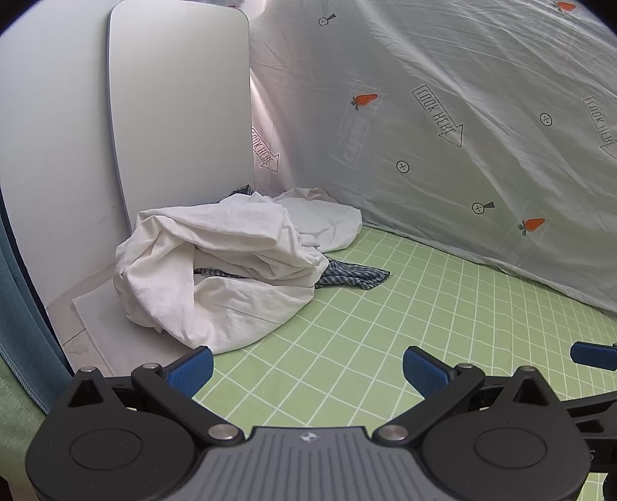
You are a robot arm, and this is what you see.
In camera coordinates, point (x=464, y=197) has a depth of 539 millimetres.
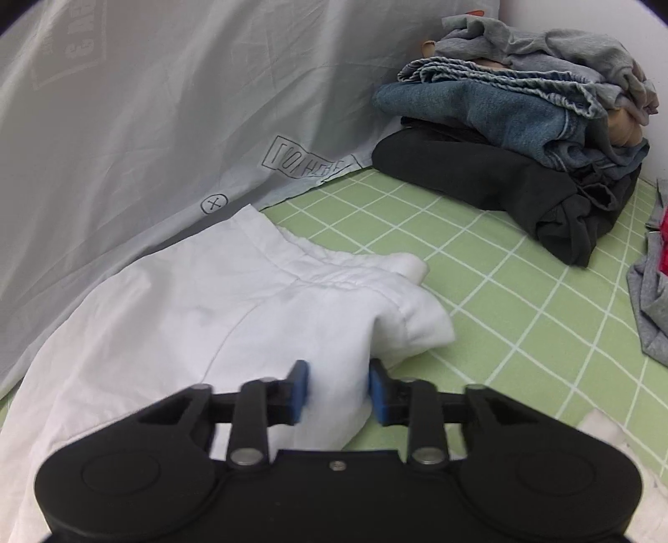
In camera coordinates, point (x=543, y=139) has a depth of 169 millimetres.
